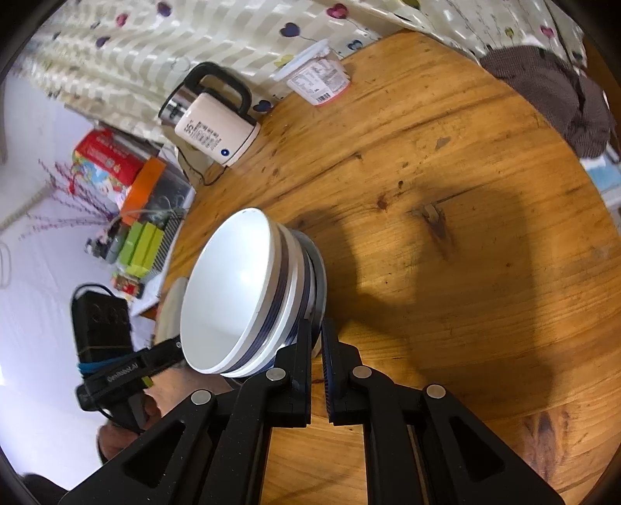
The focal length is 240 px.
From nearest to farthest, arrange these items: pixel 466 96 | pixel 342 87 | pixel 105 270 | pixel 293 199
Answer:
pixel 466 96 < pixel 293 199 < pixel 342 87 < pixel 105 270

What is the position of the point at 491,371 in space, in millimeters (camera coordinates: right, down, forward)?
(94, 56, 88)

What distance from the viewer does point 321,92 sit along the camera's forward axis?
309mm

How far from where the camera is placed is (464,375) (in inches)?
3.84

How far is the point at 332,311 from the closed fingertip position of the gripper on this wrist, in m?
0.05

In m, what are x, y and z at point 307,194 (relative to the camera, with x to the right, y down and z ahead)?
(-0.002, -0.076, 0.254)

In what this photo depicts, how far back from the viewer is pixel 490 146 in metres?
0.13

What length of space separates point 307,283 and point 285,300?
0.02 m

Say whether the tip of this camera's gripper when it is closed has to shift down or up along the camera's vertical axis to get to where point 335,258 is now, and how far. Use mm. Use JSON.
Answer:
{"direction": "up", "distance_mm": 41}

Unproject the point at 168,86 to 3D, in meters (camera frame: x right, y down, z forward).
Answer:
(-0.382, -0.478, 0.424)

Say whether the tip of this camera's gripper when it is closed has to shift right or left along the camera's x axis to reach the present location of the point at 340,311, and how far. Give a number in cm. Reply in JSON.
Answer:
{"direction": "right", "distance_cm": 2.0}

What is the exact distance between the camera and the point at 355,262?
17.7 centimetres

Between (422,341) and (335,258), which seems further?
(335,258)

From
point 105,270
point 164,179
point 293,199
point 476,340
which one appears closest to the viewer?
point 476,340

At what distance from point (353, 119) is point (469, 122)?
5.97 inches

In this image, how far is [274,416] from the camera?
2.55 inches

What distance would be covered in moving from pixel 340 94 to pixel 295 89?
0.07 meters

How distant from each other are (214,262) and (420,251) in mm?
150

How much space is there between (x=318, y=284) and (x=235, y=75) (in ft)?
1.87

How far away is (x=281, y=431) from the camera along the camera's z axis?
15.7 cm

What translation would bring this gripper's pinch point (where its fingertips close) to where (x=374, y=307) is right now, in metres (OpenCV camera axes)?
(0.041, -0.007, 0.023)

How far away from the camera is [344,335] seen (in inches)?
6.29

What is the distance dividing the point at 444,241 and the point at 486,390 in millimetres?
95

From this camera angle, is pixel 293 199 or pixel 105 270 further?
pixel 105 270

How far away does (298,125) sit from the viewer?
35.9 centimetres

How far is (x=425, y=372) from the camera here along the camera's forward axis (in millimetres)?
113
